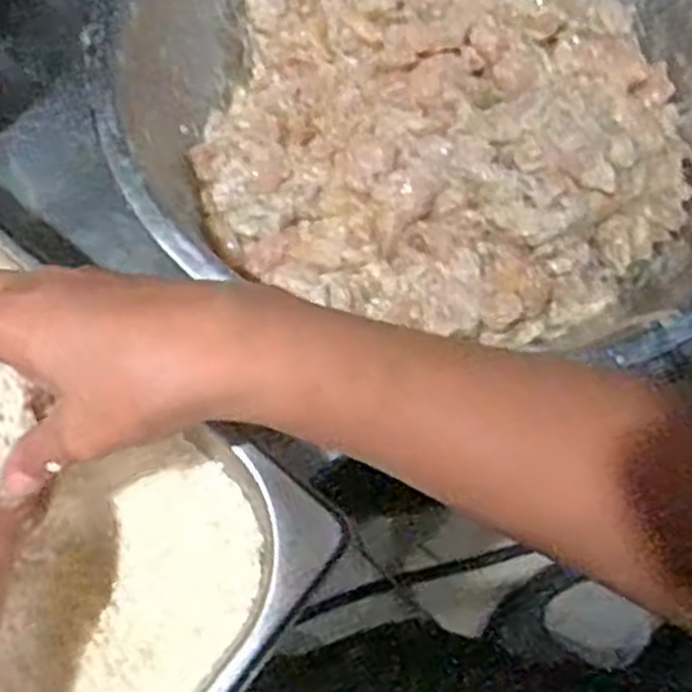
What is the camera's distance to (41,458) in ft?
1.078

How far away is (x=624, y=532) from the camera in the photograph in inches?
11.88

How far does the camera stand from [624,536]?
302mm

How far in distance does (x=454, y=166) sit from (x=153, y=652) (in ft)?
0.888

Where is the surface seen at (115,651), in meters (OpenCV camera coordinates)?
(-0.099, 0.130, 0.376)

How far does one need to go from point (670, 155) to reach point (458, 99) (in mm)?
119

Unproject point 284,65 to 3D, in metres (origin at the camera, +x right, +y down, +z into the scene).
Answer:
(-0.038, -0.173, 0.511)

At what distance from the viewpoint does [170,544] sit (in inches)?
15.58

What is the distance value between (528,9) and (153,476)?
31.9 centimetres

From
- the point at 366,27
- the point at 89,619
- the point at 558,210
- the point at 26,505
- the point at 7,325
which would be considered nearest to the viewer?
the point at 7,325

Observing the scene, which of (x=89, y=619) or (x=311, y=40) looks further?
(x=311, y=40)

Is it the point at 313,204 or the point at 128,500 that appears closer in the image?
the point at 128,500

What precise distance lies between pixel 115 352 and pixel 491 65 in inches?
11.58

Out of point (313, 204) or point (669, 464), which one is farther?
point (313, 204)

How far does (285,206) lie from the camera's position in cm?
44.8

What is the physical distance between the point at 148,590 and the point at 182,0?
0.313 m

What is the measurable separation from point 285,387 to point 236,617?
124mm

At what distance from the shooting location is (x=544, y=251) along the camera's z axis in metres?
0.446

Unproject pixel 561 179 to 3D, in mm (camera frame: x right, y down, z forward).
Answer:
(110, -86, 444)

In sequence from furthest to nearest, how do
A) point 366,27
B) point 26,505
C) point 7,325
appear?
point 366,27, point 26,505, point 7,325

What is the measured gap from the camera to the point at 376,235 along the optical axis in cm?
45.4

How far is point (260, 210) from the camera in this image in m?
0.449

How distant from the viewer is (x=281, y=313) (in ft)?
0.982
